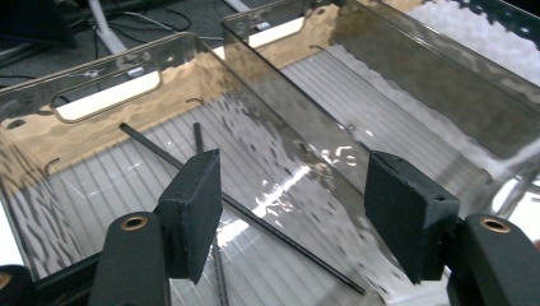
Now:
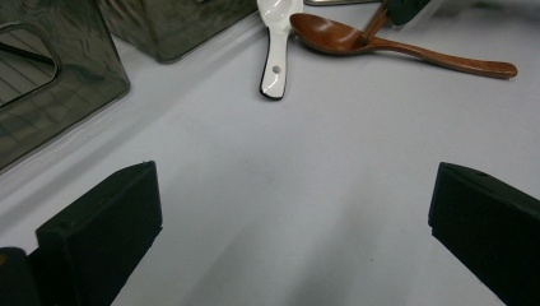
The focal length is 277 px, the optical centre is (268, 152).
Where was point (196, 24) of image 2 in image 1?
hidden
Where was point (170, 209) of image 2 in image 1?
out of view
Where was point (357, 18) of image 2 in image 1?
out of view
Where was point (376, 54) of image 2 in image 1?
out of view
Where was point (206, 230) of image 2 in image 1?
out of view
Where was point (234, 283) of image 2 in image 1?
out of view
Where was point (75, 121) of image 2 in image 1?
out of view
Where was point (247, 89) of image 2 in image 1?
out of view
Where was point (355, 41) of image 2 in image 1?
out of view
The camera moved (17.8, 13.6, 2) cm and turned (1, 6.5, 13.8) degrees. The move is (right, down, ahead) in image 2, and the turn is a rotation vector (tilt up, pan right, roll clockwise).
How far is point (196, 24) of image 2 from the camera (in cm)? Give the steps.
In image 1: hidden, so can't triangulate
Depth ≈ 20.4 cm
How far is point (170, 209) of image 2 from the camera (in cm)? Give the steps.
In image 1: out of view, so can't triangulate
Depth ≈ 13.8 cm
